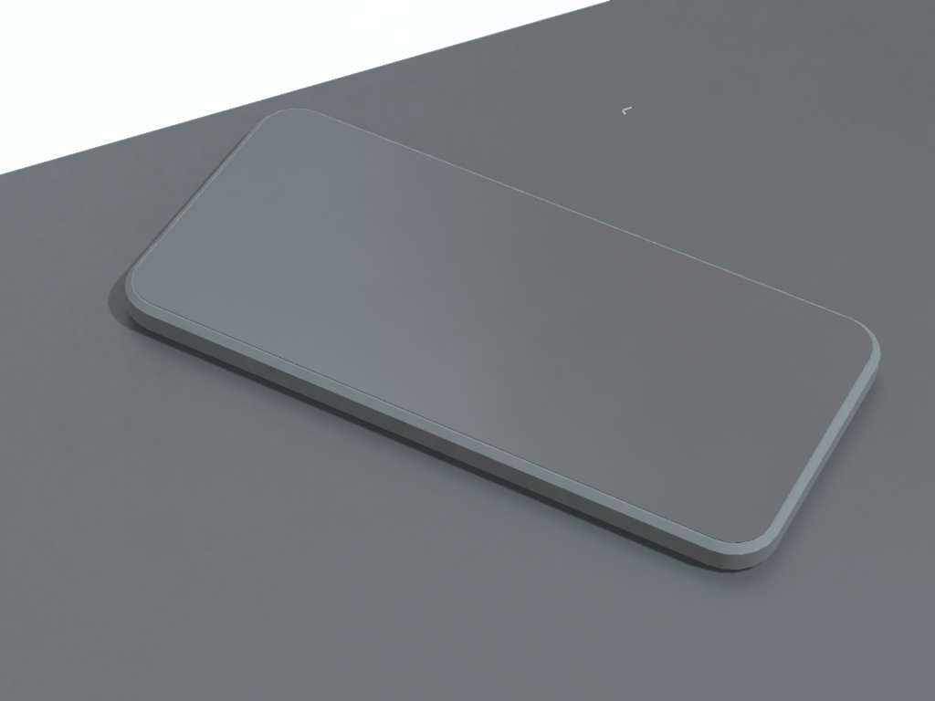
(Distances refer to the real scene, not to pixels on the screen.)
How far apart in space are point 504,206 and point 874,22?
12.5 centimetres

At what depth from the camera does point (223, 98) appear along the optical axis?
120.6 centimetres

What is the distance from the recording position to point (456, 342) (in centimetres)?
64.0

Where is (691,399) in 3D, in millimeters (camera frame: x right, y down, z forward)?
(49, 11, 630)

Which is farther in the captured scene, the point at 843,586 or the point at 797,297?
the point at 797,297

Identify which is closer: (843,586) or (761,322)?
(843,586)

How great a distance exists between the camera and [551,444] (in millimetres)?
620

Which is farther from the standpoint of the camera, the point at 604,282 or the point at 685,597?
the point at 604,282

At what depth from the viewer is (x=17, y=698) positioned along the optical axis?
57.9cm

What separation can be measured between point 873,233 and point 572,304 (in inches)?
3.18

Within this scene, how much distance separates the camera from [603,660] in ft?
1.939

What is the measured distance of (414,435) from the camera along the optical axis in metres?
0.627

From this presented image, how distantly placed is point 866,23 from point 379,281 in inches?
6.36

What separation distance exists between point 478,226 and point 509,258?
1.3 centimetres

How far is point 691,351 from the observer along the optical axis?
2.101 feet

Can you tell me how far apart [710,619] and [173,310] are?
14.1 cm

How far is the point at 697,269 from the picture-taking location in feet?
2.159

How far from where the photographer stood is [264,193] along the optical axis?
2.200 ft

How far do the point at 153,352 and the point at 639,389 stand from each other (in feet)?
0.361

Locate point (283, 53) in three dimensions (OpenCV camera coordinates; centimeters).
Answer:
(-7.7, -12.5, 120.3)

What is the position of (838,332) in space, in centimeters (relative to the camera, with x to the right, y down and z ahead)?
(8.4, -0.4, 64.6)
